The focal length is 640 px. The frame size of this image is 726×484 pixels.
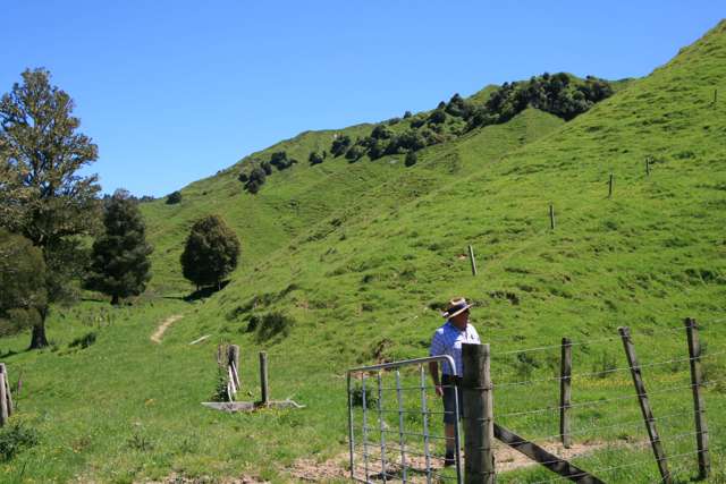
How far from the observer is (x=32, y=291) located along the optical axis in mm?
41156

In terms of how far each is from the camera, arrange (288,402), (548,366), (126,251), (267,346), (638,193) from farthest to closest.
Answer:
(126,251) → (638,193) → (267,346) → (548,366) → (288,402)

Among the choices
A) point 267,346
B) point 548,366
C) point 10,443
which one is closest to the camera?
point 10,443

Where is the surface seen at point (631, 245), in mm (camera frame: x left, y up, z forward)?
(-13766, -175, 32594)

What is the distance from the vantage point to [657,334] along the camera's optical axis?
2433cm

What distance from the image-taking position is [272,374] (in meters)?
25.8

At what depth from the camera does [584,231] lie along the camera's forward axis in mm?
34812

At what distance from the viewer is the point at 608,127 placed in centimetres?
5653

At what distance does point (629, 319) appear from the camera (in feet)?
84.4

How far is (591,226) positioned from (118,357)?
2799cm

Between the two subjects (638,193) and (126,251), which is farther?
(126,251)

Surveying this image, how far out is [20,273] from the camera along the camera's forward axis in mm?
39719

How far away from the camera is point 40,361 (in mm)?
37062

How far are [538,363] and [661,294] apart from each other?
9429mm

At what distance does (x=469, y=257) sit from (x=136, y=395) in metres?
19.0

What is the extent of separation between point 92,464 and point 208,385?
12033 millimetres

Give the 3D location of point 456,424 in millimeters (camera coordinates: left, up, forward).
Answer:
(-887, -1732, 6023)

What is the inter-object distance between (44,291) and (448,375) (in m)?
40.5

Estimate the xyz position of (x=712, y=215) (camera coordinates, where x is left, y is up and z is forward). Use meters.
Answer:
(-18.68, 1.39, 33.91)

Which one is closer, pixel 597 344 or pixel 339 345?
pixel 597 344

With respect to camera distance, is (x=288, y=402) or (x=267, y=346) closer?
(x=288, y=402)

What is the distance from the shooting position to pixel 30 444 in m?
12.4

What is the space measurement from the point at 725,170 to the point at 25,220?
146 feet
